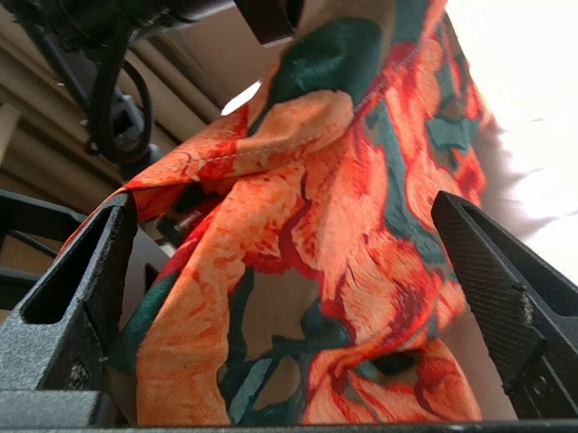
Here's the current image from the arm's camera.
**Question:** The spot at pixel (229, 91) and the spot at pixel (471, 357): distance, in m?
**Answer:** 1.38m.

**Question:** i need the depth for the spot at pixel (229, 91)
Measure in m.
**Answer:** 1.53m.

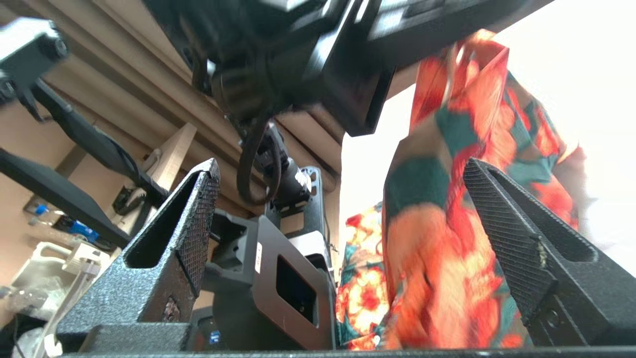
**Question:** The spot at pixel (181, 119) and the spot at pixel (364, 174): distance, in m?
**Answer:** 1.16m.

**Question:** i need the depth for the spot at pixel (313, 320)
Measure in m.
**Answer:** 0.47m.

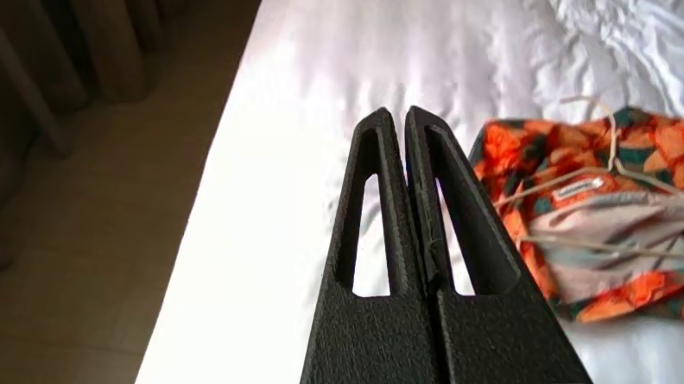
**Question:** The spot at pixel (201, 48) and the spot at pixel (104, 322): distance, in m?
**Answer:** 0.87m.

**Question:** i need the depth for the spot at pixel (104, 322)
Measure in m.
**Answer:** 1.13m.

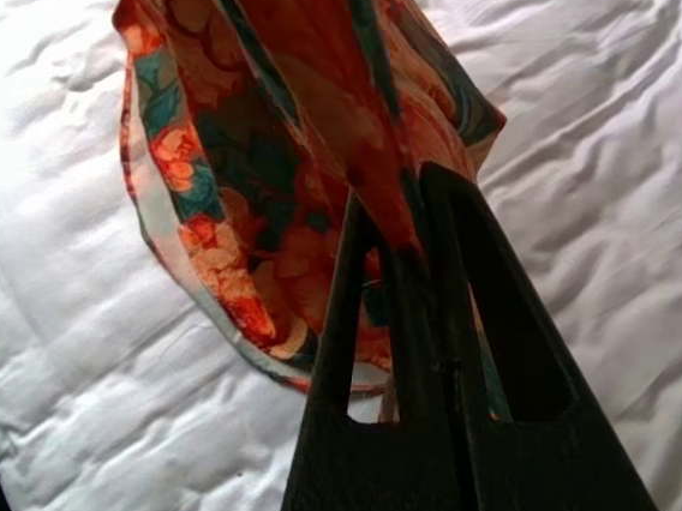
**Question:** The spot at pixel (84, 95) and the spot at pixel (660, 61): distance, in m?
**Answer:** 0.51m.

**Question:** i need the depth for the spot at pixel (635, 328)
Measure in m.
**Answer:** 0.55m.

